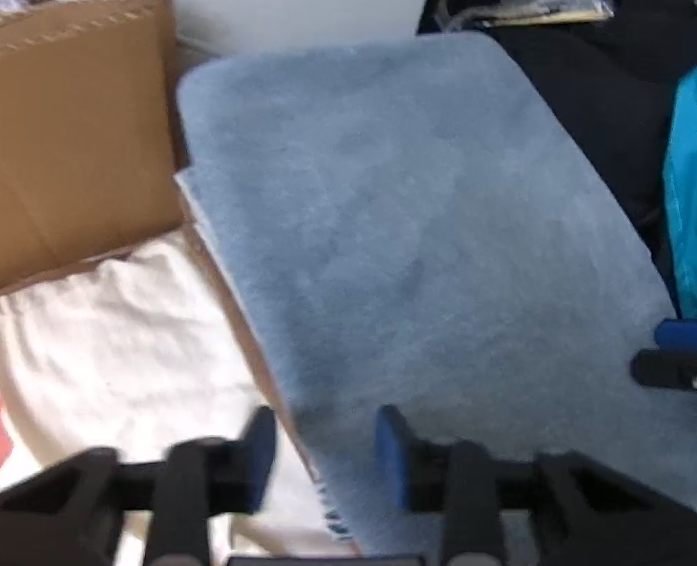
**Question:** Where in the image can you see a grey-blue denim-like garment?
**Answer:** (420, 253)

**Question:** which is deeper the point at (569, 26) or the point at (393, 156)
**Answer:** The point at (569, 26).

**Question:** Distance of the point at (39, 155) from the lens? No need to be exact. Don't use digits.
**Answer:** Twenty-six centimetres.

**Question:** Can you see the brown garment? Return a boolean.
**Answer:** False

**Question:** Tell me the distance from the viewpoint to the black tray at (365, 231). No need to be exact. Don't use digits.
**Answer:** Not in view.

